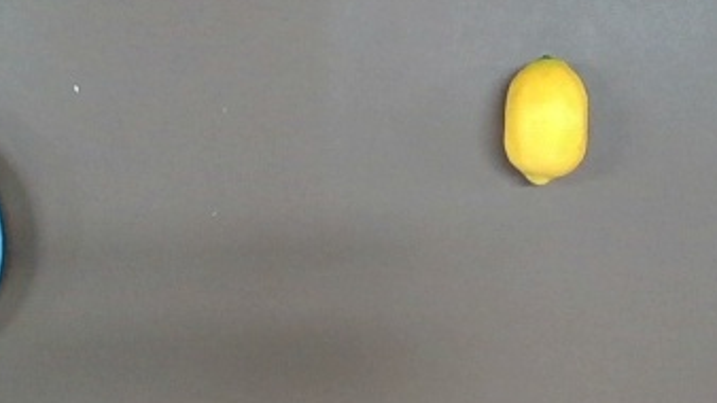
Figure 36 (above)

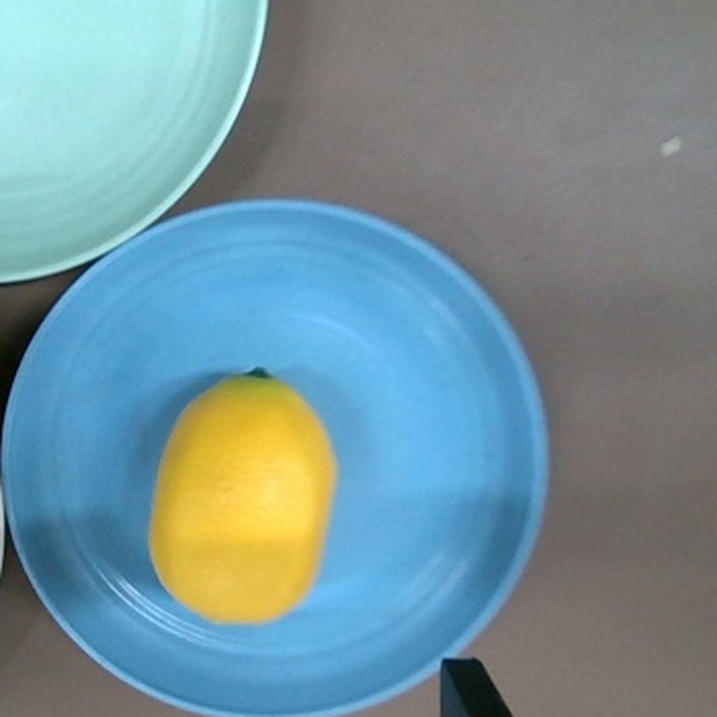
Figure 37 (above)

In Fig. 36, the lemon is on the right.
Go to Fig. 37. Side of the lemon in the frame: left.
